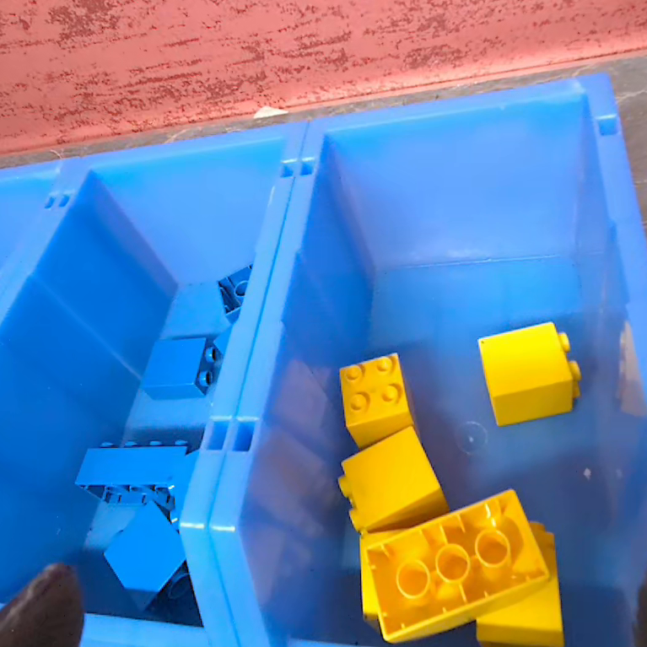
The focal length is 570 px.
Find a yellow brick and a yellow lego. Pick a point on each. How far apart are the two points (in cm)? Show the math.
Yellow brick: pixel (391, 487), depth ~ 26.1 cm
Yellow lego: pixel (532, 374), depth ~ 27.5 cm
Offset across the image ~ 8.3 cm
Depth offset = 27.5 - 26.1 = 1.4 cm
Straight-line distance = sqrt(offset across the image**2 + depth offset**2) = sqrt(8.3**2 + 1.4**2) = 8.4 cm
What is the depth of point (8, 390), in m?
0.28
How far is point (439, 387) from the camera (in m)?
0.32
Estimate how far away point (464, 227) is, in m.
0.33
